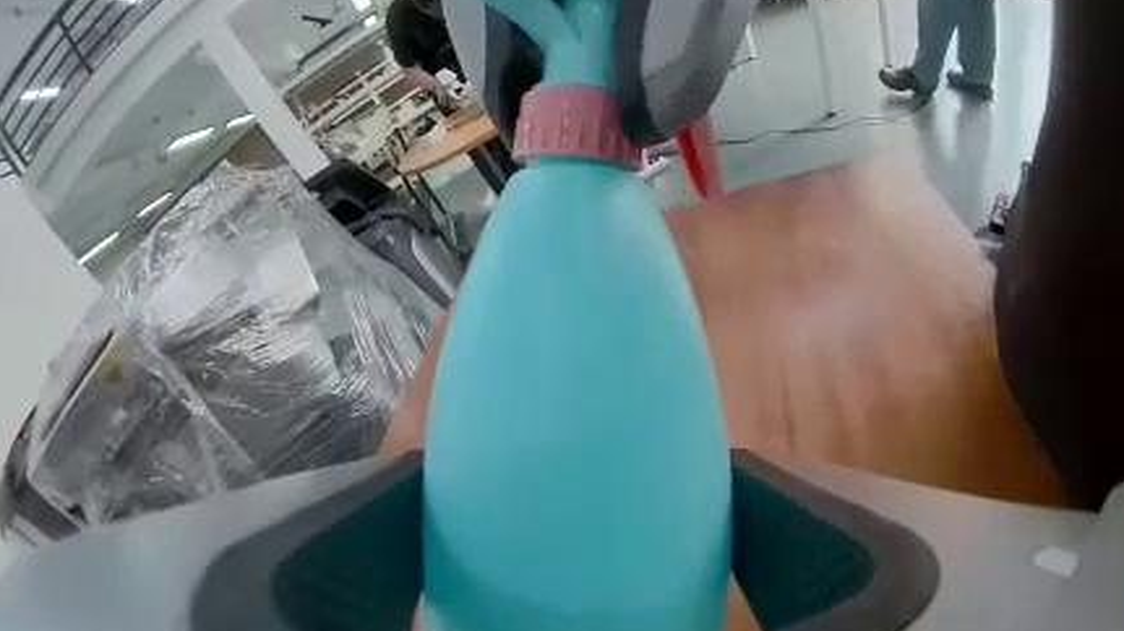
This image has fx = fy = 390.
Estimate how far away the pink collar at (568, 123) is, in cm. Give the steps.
Physical size ≈ 2.1 cm
Endpoints: (518, 120), (622, 128)
Size in pixels = √((622 - 518)² + (128 - 120)²) = 104 px
Depth = focal length · physical size / size in pixels = 390 · 2.1 / 104 = 7.9 cm
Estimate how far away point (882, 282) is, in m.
0.276
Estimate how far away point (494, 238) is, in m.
0.074
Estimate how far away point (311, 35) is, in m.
3.162
